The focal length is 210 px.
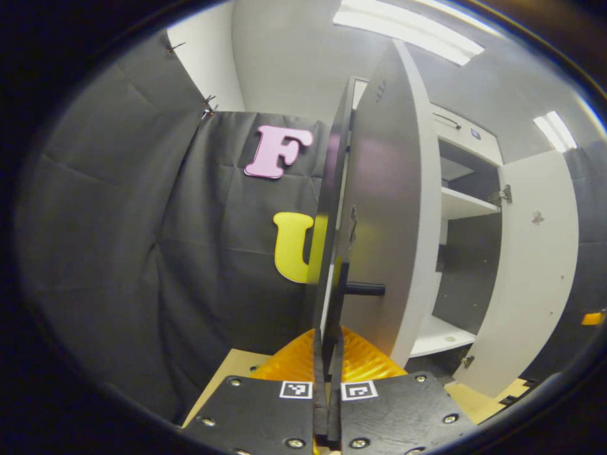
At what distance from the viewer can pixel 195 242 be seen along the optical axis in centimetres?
77.0

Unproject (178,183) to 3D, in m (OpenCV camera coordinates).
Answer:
(-0.584, -0.229, 0.788)

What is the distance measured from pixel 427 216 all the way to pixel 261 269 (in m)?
0.763

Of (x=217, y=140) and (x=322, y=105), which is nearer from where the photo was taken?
(x=217, y=140)

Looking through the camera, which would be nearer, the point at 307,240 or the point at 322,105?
the point at 307,240

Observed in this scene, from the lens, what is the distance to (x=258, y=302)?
0.780m

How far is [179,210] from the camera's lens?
2.527 feet

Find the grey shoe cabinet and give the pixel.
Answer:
(466, 203)

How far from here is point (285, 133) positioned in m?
0.976

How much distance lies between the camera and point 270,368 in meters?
0.080

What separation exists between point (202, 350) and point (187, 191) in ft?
2.716

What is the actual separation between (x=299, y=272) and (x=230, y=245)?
31.4cm

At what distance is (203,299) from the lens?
2.422ft

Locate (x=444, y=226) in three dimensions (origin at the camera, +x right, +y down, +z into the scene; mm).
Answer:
(529, -6, 631)

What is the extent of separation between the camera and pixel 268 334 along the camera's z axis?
2.494ft

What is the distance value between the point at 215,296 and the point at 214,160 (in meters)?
0.704

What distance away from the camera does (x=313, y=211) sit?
0.885 meters

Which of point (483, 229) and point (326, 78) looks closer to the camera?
point (483, 229)
